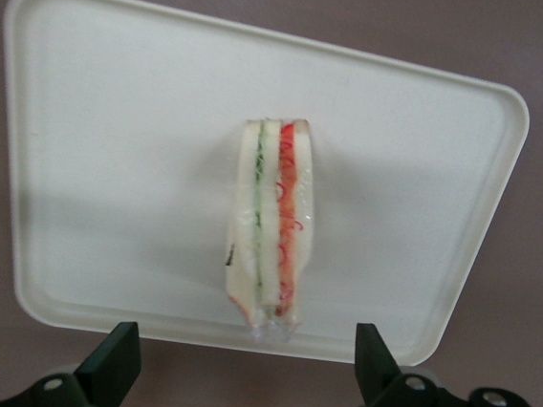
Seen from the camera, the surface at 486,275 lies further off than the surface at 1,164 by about 47 mm.
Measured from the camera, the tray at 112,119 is 275 mm away.
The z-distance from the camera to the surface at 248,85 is 270 mm.
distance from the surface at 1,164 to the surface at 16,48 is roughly 88 mm
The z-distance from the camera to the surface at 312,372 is 360 mm.
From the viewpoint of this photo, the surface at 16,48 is 254 mm away.
